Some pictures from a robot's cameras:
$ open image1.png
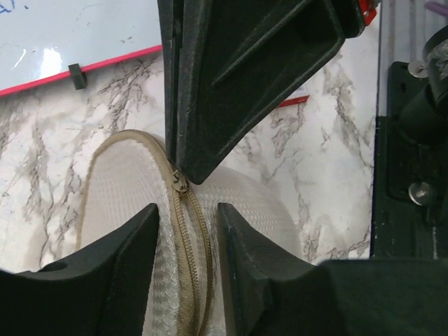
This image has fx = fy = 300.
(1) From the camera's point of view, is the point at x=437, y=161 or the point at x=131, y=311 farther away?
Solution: the point at x=437, y=161
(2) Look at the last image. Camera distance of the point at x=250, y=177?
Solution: 360 millimetres
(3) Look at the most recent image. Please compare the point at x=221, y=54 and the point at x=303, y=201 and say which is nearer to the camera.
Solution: the point at x=221, y=54
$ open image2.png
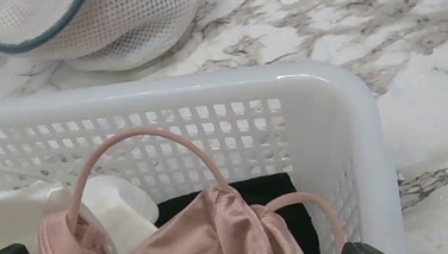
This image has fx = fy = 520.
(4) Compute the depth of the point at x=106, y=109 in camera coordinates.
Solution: 307 millimetres
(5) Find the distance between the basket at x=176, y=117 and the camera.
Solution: 307 millimetres
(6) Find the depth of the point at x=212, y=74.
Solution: 296 millimetres
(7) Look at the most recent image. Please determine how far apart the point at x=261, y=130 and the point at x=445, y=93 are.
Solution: 149 millimetres
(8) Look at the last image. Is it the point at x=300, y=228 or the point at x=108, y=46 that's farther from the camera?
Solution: the point at x=108, y=46
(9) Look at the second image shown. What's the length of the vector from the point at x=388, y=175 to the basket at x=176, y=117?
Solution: 127 millimetres
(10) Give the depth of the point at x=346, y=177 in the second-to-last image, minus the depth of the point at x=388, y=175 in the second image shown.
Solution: 128 millimetres
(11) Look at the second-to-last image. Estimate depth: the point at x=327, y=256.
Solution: 330 millimetres
